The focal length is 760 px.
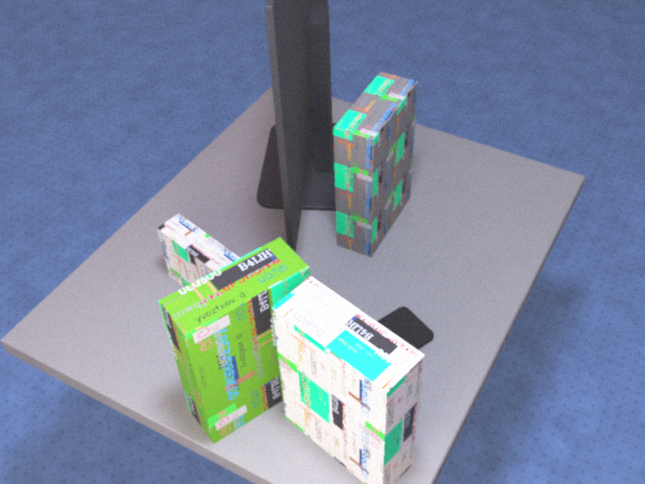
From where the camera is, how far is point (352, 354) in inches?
29.50

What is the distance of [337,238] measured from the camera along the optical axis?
114.4 centimetres

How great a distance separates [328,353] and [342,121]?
1.199 feet

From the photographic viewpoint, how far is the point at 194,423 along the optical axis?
94.9 cm

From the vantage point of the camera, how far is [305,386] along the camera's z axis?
2.785 ft

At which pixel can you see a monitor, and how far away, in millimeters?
(299,110), 1020 millimeters

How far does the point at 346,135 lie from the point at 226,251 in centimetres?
21.9

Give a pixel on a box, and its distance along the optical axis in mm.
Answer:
[349,383], 765 mm

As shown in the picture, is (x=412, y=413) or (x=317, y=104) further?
(x=317, y=104)

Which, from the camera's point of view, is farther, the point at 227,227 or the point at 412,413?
the point at 227,227

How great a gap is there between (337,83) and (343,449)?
6.046 ft

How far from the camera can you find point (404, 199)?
3.932ft

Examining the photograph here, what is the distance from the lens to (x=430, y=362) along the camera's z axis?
39.38 inches

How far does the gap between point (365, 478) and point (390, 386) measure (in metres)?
0.204

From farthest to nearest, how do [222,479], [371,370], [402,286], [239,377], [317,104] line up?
1. [222,479]
2. [317,104]
3. [402,286]
4. [239,377]
5. [371,370]

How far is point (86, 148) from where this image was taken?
2.346 m

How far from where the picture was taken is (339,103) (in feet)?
4.635

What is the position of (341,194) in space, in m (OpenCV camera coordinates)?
(0.027, -0.066, 1.077)

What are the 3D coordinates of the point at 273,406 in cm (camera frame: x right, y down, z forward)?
(-6.1, 20.6, 96.2)
